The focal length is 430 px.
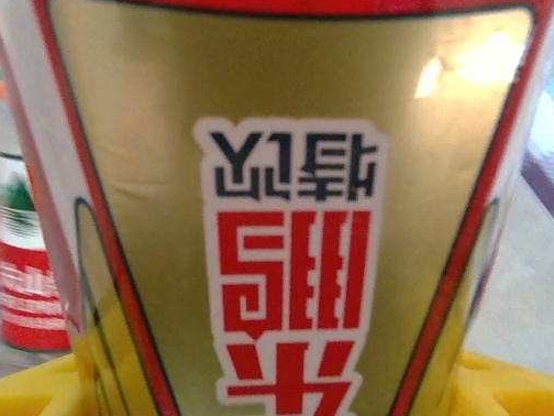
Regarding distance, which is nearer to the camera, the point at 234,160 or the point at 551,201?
the point at 234,160

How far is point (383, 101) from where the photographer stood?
51mm

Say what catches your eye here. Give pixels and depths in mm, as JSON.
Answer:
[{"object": "red-and-gold bottle", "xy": [294, 214], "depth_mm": 54}]

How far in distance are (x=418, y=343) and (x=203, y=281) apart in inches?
1.26

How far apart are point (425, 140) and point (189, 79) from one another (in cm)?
2.9

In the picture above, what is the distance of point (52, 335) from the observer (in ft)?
0.646

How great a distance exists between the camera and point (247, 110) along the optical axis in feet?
0.164

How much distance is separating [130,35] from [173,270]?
0.028m

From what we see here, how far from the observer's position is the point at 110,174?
5.2 centimetres

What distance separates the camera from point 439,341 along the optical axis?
6.3cm

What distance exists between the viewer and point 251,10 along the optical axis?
4.7cm

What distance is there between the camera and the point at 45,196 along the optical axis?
5.8 centimetres

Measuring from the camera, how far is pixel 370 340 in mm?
60

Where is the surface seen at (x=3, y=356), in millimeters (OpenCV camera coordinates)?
(-130, 70, 200)

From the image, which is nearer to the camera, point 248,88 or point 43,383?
point 248,88

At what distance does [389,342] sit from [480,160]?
0.027 metres

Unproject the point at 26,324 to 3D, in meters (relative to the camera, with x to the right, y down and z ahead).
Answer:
(-0.116, 0.054, 0.195)

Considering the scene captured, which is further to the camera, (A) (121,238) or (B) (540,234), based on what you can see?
(B) (540,234)
